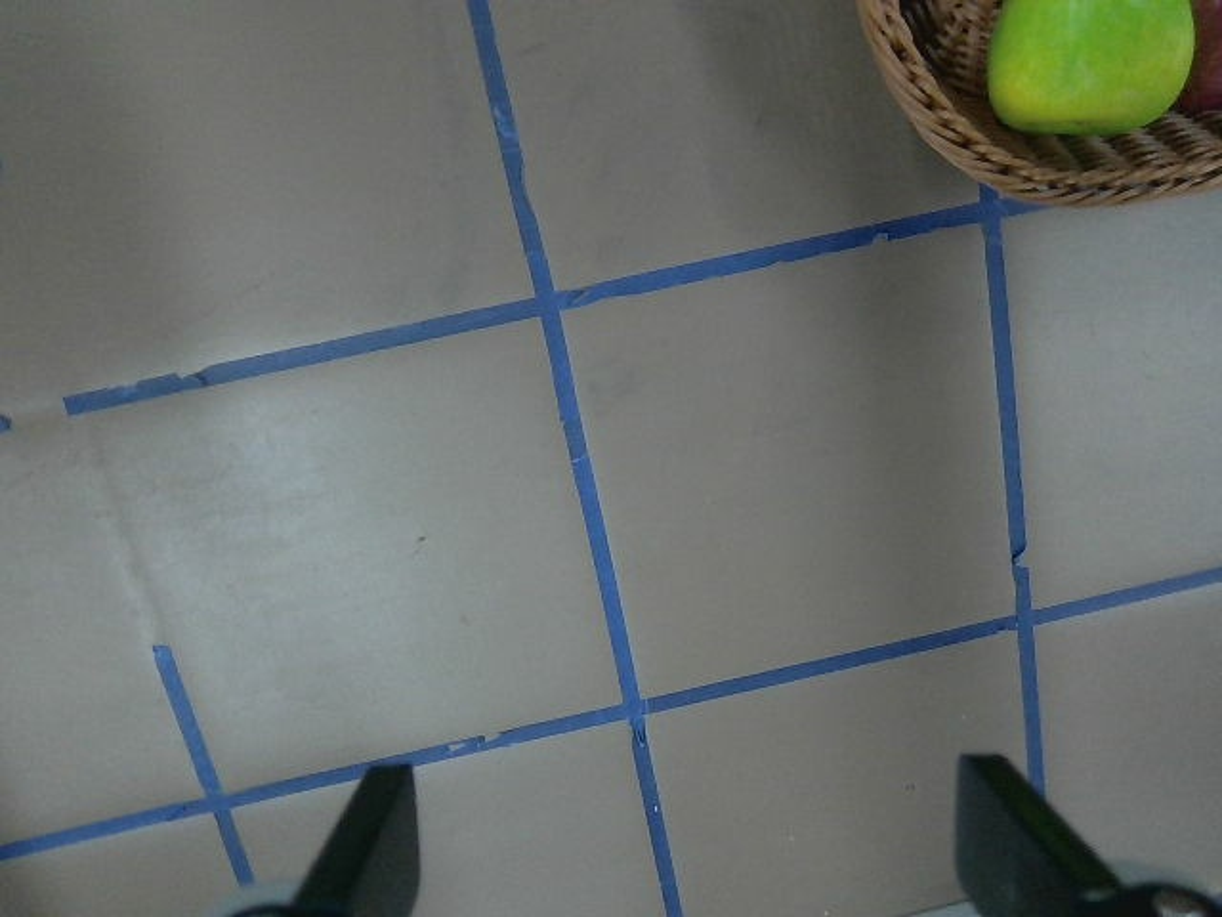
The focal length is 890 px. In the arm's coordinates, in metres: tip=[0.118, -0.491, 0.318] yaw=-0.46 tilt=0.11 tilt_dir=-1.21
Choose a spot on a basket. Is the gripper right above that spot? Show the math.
Basket: at (1180, 163)
Spot straight below the gripper: (590, 457)
Error right in the picture ≈ 0.267 m
Error up in the picture ≈ 0.139 m
Picture right, in the arm's axes = (cos(yaw), sin(yaw)) = (cos(-0.46), sin(-0.46)) = (0.896, -0.444)
Picture up, in the arm's axes = (-sin(yaw), cos(yaw)) = (0.444, 0.896)
Move = error right × picture right + error up × picture up = 0.267 × (0.896, -0.444) + 0.139 × (0.444, 0.896) = (0.301, 0.006) m
Goal = tip + move = (0.118, -0.491) + (0.301, 0.006) = (0.419, -0.485) m
Length of the move = √(0.301² + 0.006²) = 0.301 m
Lined up (within 0.02 m)? 0.301 ≥ 0.02, so no
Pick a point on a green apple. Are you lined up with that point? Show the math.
Green apple: at (1075, 65)
Spot straight below the gripper: (590, 457)
Error right in the picture ≈ 0.199 m
Error up in the picture ≈ 0.175 m
Picture right, in the arm's axes = (cos(yaw), sin(yaw)) = (cos(-0.46), sin(-0.46)) = (0.896, -0.444)
Picture up, in the arm's axes = (-sin(yaw), cos(yaw)) = (0.444, 0.896)
Move = error right × picture right + error up × picture up = 0.199 × (0.896, -0.444) + 0.175 × (0.444, 0.896) = (0.256, 0.068) m
Goal = tip + move = (0.118, -0.491) + (0.256, 0.068) = (0.374, -0.423) m
Length of the move = √(0.256² + 0.068²) = 0.265 m
Lined up (within 0.02 m)? 0.265 ≥ 0.02, so no
